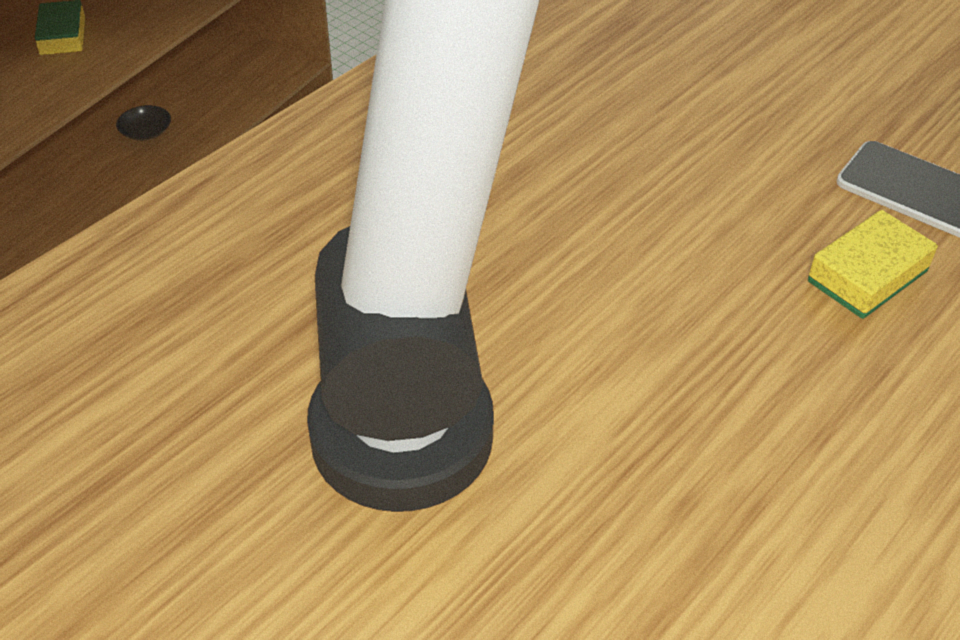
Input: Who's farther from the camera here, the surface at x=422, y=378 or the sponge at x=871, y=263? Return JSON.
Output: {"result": "sponge at x=871, y=263"}
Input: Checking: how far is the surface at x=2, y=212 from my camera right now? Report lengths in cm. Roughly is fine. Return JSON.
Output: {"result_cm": 174}
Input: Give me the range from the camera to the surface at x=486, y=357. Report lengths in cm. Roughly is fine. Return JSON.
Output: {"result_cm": 89}
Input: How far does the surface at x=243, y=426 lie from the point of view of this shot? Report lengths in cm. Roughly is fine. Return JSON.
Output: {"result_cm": 85}
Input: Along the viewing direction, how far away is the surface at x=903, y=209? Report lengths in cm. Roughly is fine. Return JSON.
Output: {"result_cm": 101}
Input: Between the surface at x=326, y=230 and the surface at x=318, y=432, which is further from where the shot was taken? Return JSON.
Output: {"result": "surface at x=326, y=230"}
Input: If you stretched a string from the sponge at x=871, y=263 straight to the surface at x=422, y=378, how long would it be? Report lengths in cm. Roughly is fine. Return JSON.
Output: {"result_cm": 41}
